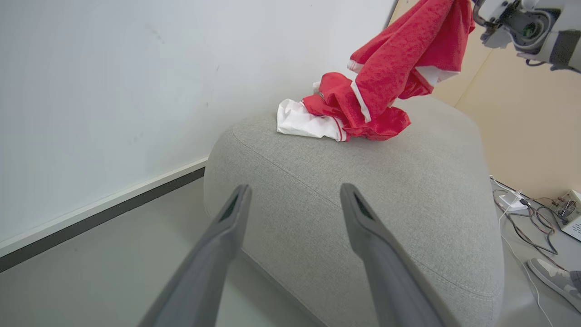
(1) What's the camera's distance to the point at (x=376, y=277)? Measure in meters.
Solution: 0.069 m, roughly.
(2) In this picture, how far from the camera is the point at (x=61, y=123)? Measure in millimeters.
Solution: It's roughly 384 mm from the lens.
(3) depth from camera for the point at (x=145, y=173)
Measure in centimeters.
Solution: The point at (x=145, y=173) sits about 59.0 cm away.
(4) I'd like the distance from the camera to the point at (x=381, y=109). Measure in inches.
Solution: I'd estimate 14.6 in.
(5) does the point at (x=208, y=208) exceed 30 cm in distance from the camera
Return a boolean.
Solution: True
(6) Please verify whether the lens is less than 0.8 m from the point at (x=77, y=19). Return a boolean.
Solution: True
